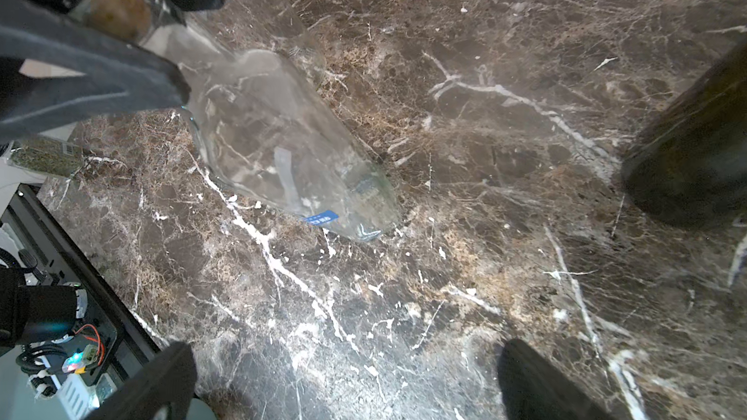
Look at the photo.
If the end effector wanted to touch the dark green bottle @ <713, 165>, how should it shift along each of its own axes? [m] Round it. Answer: Go 0.18 m to the right, 0.02 m up and 0.08 m forward.
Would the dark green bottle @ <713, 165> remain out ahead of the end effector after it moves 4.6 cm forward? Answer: yes
